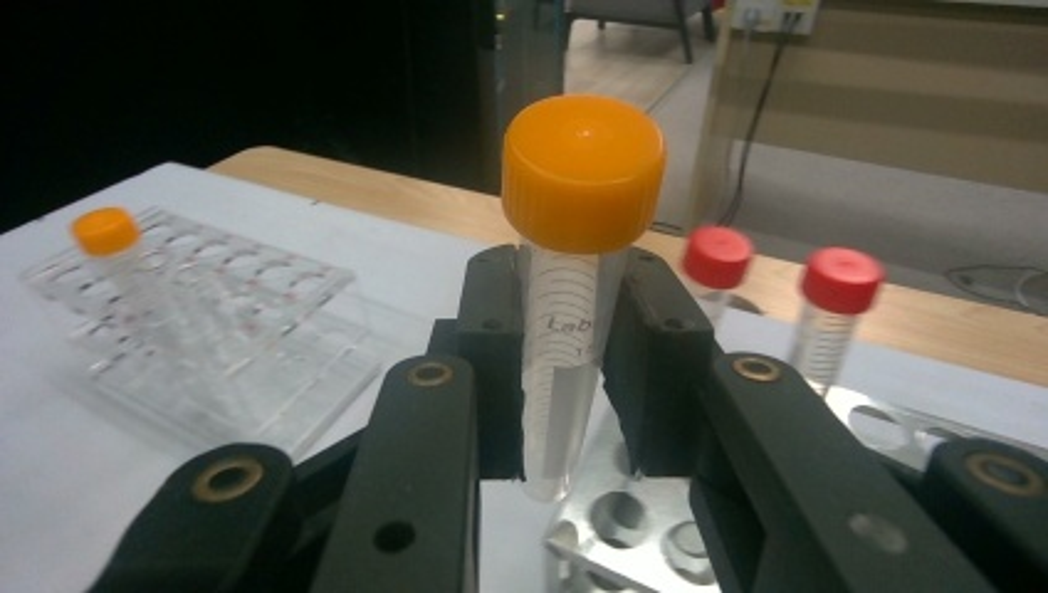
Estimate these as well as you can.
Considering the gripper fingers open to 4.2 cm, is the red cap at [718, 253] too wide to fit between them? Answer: No
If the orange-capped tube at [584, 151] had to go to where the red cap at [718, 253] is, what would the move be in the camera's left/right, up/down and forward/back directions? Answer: 5.4 cm to the right; 0.3 cm down; 10.9 cm forward
